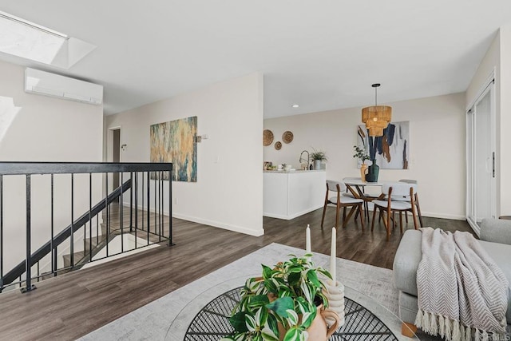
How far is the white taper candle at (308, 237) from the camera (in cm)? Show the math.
Endpoints: (308, 224), (308, 253)
Real span ≈ 11.4 cm
Span in pixels = 253 - 224 = 29 px
Focal length ≈ 250 px
Depth = focal length * real span / span in pixels = 250 * 11.4 / 29 = 98.3 cm
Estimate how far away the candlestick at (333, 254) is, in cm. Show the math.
Endpoints: (333, 227), (332, 280)
Real span ≈ 19.0 cm
Span in pixels = sqrt((333 - 332)^2 + (280 - 227)^2) = 53 px
Depth = focal length * real span / span in pixels = 250 * 19.0 / 53 = 89.6 cm
